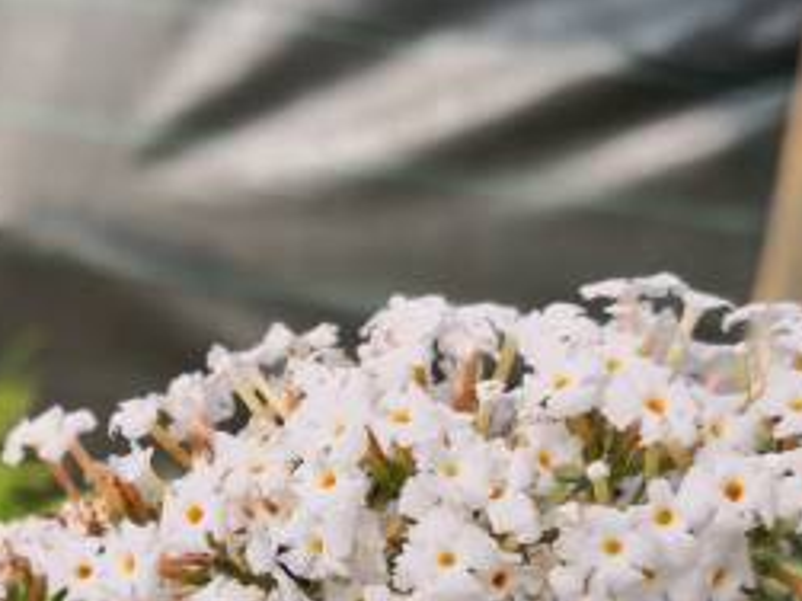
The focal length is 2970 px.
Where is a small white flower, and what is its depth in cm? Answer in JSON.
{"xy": [46, 436], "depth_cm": 32.3}
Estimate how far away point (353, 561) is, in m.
0.30
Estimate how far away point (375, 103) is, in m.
0.73
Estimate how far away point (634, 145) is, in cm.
69.9
